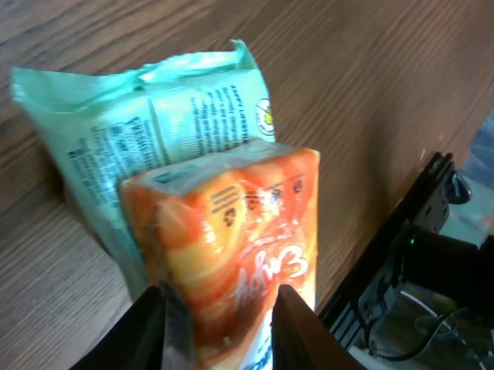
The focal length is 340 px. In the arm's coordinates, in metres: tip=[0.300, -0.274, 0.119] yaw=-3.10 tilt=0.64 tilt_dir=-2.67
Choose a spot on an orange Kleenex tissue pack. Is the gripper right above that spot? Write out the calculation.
Orange Kleenex tissue pack: at (219, 209)
Where the gripper would land: (209, 304)
Error right in the picture ≈ -0.003 m
Error up in the picture ≈ 0.031 m
Picture right, in the arm's axes = (cos(yaw), sin(yaw)) = (cos(-3.10), sin(-3.10)) = (-0.999, -0.042)
Picture up, in the arm's axes = (-sin(yaw), cos(yaw)) = (0.042, -0.999)
Move = error right · picture right + error up · picture up = -0.003 · (-0.999, -0.042) + 0.031 · (0.042, -0.999) = (0.004, -0.031) m
Target = tip + move = (0.300, -0.274) + (0.004, -0.031) = (0.304, -0.305) m
Distance to move = √(0.004² + (-0.031)²) = 0.031 m
Lined up (within 0.02 m)? 0.031 ≥ 0.02, so no
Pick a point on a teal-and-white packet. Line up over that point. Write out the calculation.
Teal-and-white packet: at (128, 122)
Where the gripper would land: (209, 304)
Error right in the picture ≈ -0.014 m
Error up in the picture ≈ 0.051 m
Picture right, in the arm's axes = (cos(yaw), sin(yaw)) = (cos(-3.10), sin(-3.10)) = (-0.999, -0.042)
Picture up, in the arm's axes = (-sin(yaw), cos(yaw)) = (0.042, -0.999)
Move = error right · picture right + error up · picture up = -0.014 · (-0.999, -0.042) + 0.051 · (0.042, -0.999) = (0.016, -0.050) m
Target = tip + move = (0.300, -0.274) + (0.016, -0.050) = (0.316, -0.324) m
Distance to move = √(0.016² + (-0.050)²) = 0.052 m
Lined up before moving (within 0.02 m)? 0.052 ≥ 0.02, so no
